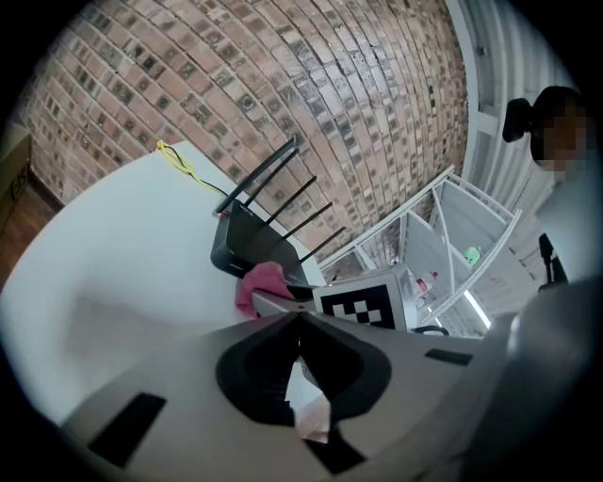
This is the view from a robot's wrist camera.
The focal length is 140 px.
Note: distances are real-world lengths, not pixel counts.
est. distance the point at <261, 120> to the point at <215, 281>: 0.48 meters
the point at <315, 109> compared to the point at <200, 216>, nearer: the point at <200, 216>
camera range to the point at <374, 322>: 0.09 meters
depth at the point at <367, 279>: 0.09 meters
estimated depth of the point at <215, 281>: 0.19 meters
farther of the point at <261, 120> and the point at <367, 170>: the point at <367, 170>
